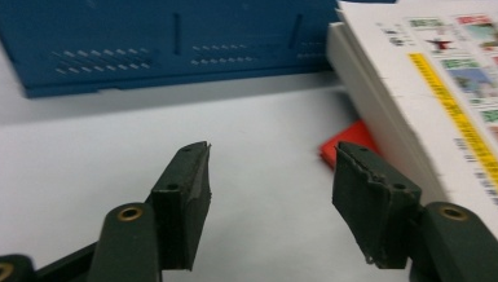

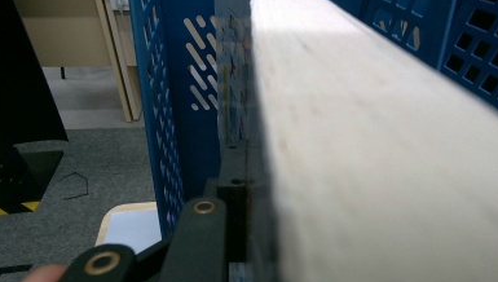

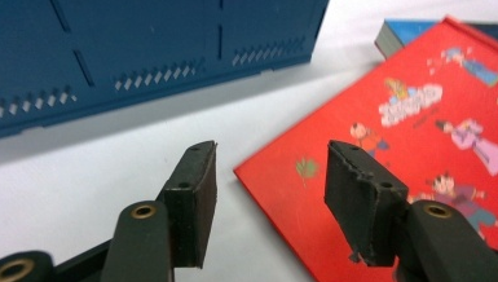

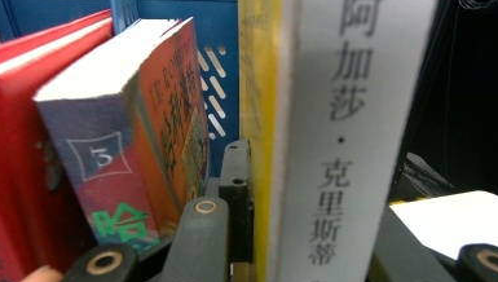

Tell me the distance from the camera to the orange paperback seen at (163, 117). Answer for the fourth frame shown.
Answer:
96 millimeters.
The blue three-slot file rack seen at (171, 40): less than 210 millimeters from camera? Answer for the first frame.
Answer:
Yep.
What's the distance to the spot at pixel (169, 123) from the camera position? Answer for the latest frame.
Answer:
105 millimeters.
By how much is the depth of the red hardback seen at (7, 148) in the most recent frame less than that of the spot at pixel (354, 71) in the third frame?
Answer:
187 millimeters.
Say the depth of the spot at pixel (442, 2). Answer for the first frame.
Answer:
182 millimeters.
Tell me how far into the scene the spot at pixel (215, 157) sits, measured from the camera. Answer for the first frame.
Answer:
146 millimeters.
